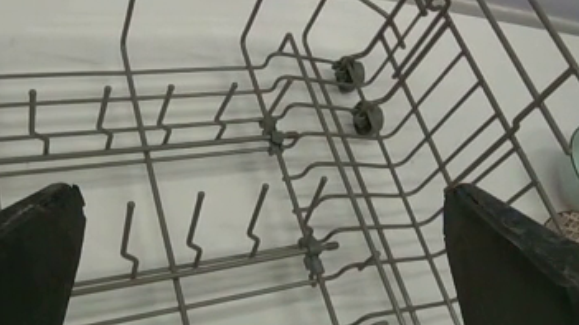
Along the approach vector, what's the offset from the TCP to the rack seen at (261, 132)?
(A) 26.3 cm
(B) 12.9 cm

(A) 26.3 cm

In the left-right direction, how far is the rack from the fingers? [centimetres]

Left: 1.8 cm

